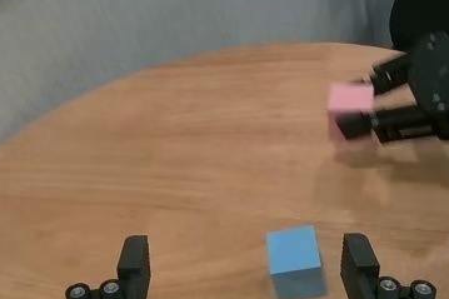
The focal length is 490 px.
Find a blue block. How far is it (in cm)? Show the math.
Location: (293, 253)
Opposite edges: (289, 229), (301, 298)
Apparent size = √((301 - 289)² + (298 - 229)²) = 70 px
Real size ≈ 4.1 cm
Depth = focal length × real size / apparent size = 490 × 4.1 / 70 = 28.7 cm
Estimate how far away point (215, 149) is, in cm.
42.4
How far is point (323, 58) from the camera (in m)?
0.487
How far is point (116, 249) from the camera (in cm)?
36.5
